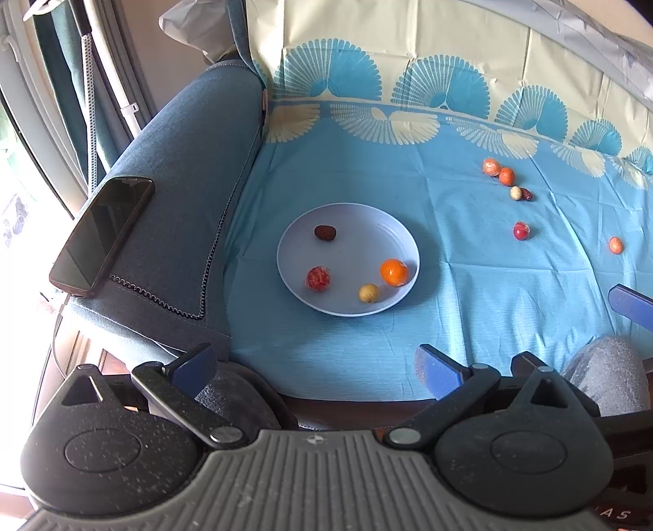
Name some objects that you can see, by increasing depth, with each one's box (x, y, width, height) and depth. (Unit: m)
black smartphone: [49, 177, 106, 121], 0.263 m
blue sofa armrest: [71, 60, 193, 306], 0.297 m
yellow round fruit: [358, 283, 22, 20], 0.385 m
orange round fruit: [380, 258, 29, 29], 0.392 m
red round fruit: [305, 266, 26, 26], 0.393 m
red round fruit: [513, 221, 17, 19], 0.440 m
white round plate: [277, 203, 143, 114], 0.458 m
yellow round fruit: [509, 186, 13, 15], 0.500 m
orange round fruit: [498, 167, 17, 20], 0.513 m
red round fruit: [482, 158, 20, 19], 0.530 m

